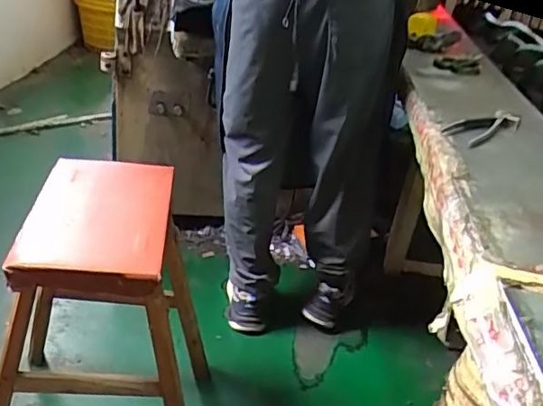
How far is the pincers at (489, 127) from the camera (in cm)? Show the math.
Endpoints: (444, 135), (520, 116)
Real size ≈ 13.3 cm
Size in the image = √((520 - 444)² + (135 - 116)²) = 78 px
Focal length ≈ 570 px
Depth = focal length × real size / size in the image = 570 × 13.3 / 78 = 97.2 cm
